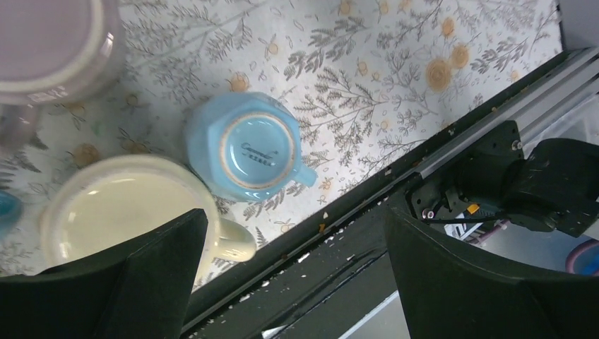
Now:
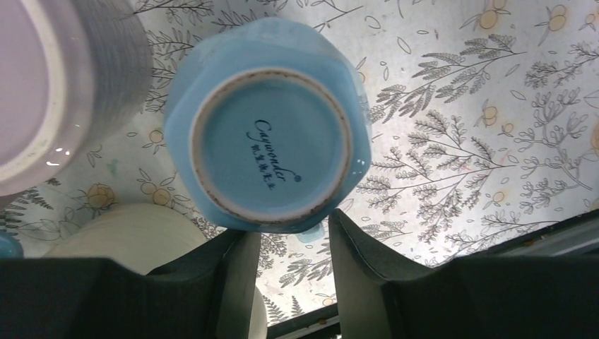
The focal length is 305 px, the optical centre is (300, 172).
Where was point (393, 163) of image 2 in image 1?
[308, 106]
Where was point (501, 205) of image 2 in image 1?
[387, 131]
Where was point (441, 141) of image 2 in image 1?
[337, 88]
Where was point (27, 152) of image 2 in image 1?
[76, 63]
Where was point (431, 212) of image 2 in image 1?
[343, 141]
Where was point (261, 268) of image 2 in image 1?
[227, 205]
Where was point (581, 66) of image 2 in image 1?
[405, 34]
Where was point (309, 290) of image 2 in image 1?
[268, 219]
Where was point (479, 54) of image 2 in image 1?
[345, 28]
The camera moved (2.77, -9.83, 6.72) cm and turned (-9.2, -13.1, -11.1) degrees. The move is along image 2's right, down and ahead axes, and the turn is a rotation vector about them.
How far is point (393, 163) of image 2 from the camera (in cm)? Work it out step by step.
Same point in image 1: (308, 106)
Lens distortion: small
Corrected for the turn = (308, 106) rotated by (9.2, 13.1, 11.1) degrees = (400, 59)
Disparity in y = 59 - 163 = -104 px
Pixels from centre = 59 - 172 = -113 px
Depth = (focal length * move down - pixels from centre * move ahead) / disparity = (305 * (-9.83) - (-113) * 6.72) / (-104) = (-2998.15 - (-759.36)) / (-104) = -2238.79 / (-104) = 21.5 cm
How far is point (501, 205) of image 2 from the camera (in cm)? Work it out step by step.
Same point in image 1: (387, 131)
Lens distortion: small
Corrected for the turn = (387, 131) rotated by (9.2, 13.1, 11.1) degrees = (486, 100)
Disparity in y = 100 - 205 = -105 px
Pixels from centre = 100 - 172 = -72 px
Depth = (focal length * move down - pixels from centre * move ahead) / disparity = (305 * (-9.83) - (-72) * 6.72) / (-105) = (-2998.15 - (-483.84)) / (-105) = -2514.31 / (-105) = 23.9 cm
